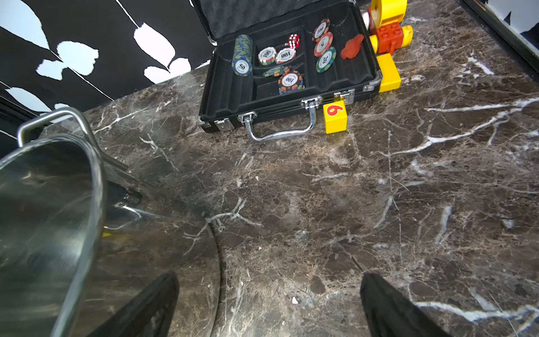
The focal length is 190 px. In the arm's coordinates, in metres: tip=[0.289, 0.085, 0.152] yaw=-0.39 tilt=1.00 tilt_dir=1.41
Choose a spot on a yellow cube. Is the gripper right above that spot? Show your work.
Yellow cube: at (335, 117)
Spot straight below the gripper: (307, 283)
Error right in the image ≈ 0.059 m
Error up in the image ≈ 0.180 m
Image right, in the arm's axes = (cos(yaw), sin(yaw)) = (cos(-0.39), sin(-0.39)) = (0.925, -0.380)
Image up, in the arm's axes = (-sin(yaw), cos(yaw)) = (0.380, 0.925)
Move = error right × image right + error up × image up = 0.059 × (0.925, -0.380) + 0.180 × (0.380, 0.925) = (0.123, 0.144) m
Goal = tip + move = (0.289, 0.085) + (0.123, 0.144) = (0.412, 0.229) m
Distance to move = √(0.123² + 0.144²) = 0.189 m
Lined up (within 0.02 m)? 0.189 ≥ 0.02, so no
